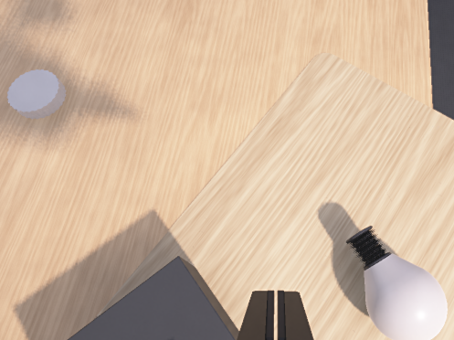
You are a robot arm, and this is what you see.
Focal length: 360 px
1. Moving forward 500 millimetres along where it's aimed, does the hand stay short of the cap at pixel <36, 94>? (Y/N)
N
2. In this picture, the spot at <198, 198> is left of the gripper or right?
left
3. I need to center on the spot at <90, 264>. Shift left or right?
left
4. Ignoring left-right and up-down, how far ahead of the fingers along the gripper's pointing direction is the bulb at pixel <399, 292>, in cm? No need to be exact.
13
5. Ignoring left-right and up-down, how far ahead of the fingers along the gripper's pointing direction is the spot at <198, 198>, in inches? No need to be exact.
9
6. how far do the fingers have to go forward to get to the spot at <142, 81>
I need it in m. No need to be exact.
0.30
